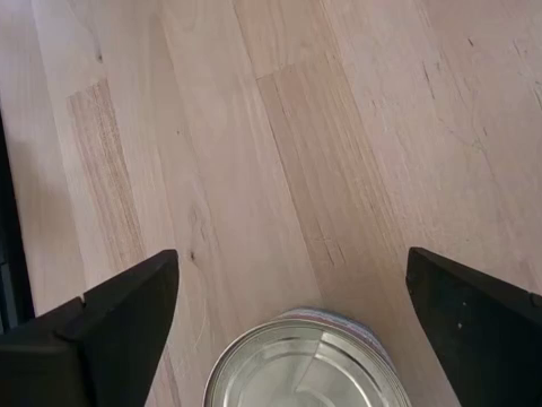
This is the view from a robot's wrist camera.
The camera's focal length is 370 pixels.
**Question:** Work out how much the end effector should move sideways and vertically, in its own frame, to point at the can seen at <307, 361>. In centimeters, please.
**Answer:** It's 0.8 cm to the right and 5.5 cm down in the gripper's frame.

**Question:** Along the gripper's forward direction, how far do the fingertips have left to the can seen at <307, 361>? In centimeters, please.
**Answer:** About 1.9 cm, forward only.

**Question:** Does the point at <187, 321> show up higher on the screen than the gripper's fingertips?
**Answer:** No.

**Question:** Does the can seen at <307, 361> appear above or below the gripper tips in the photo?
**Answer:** In the photo, the can seen at <307, 361> is below the gripper tips.

